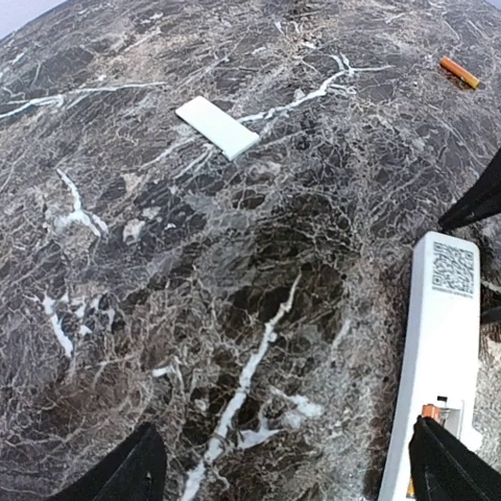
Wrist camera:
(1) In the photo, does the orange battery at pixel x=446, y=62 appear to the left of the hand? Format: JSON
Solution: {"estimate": false}
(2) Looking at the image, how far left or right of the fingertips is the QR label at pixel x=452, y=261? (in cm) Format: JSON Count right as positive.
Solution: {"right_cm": 8.8}
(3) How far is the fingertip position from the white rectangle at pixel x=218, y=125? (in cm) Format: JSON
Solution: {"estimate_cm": 20.0}
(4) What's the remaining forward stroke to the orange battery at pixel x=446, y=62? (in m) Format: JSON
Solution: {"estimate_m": 0.274}
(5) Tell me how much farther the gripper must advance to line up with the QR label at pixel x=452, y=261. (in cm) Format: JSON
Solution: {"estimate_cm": 9.5}
